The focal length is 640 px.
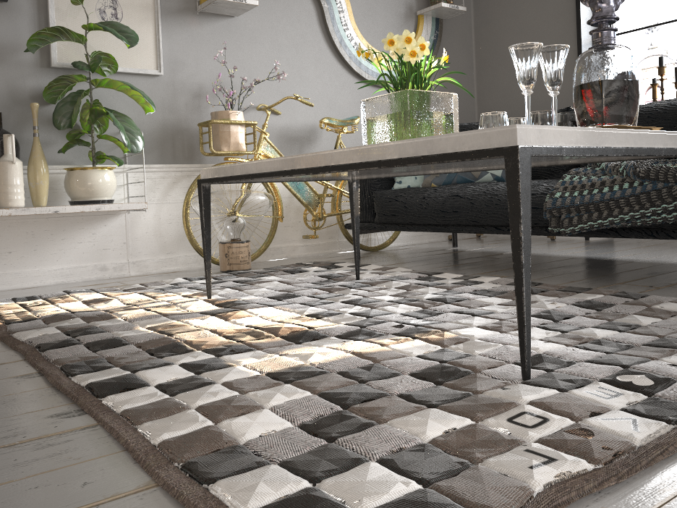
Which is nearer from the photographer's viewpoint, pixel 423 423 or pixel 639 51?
pixel 423 423

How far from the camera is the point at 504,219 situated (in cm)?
278

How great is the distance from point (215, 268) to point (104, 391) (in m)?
2.35

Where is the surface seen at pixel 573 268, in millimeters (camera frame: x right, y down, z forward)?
(1077, 67, 2939)

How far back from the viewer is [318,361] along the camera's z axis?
4.70ft

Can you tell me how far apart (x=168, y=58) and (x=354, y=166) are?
237 cm

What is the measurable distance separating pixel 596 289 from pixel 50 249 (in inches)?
101

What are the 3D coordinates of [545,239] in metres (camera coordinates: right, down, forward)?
(1.46, -0.10, 4.51)

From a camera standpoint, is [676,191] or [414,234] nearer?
[676,191]

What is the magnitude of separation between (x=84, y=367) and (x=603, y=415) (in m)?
1.10

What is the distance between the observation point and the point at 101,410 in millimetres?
1215

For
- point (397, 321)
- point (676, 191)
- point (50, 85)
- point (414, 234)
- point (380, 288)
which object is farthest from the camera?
point (414, 234)

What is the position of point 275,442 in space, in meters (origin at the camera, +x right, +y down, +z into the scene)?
(-0.10, 0.28, 0.99)

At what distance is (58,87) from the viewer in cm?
313

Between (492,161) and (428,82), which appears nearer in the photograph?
(492,161)

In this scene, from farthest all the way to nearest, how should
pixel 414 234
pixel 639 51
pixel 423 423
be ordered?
pixel 639 51, pixel 414 234, pixel 423 423

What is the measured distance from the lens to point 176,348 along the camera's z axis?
1.63 m

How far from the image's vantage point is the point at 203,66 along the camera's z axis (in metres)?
3.67

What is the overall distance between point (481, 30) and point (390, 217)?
234 cm

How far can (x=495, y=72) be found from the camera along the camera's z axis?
4845 millimetres

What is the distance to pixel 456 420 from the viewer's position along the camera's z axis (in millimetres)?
1023

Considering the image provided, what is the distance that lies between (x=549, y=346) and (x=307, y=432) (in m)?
0.69

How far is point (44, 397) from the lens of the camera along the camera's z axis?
53.0 inches
